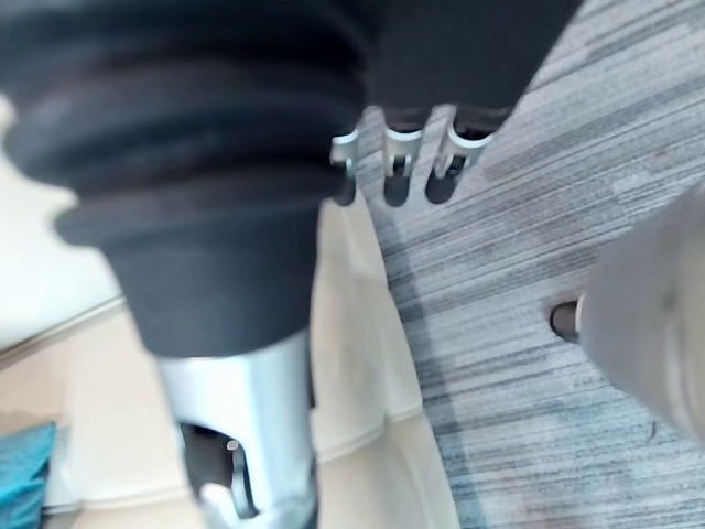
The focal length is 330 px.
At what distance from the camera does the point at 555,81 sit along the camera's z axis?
1.886 ft

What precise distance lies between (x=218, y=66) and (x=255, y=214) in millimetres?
16

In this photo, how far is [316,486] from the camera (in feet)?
0.22

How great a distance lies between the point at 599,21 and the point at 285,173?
2.645ft

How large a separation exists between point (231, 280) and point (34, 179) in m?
0.03

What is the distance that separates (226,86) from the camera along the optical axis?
0.118 ft

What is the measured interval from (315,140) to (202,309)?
0.03 meters

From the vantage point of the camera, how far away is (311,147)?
4.5cm

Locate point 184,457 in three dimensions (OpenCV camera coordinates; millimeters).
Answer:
(-26, 30, 54)

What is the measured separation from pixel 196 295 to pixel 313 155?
2.4 cm

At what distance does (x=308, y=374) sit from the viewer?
0.06 metres

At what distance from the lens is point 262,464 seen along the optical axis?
0.177 feet

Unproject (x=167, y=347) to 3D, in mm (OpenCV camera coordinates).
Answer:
(-25, 10, 48)

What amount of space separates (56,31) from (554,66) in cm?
76.4

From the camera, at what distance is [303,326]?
0.167 ft

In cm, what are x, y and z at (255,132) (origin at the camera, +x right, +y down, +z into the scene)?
(-1.0, -1.7, 3.9)

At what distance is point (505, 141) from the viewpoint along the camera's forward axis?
60.0 cm

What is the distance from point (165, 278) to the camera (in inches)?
1.71
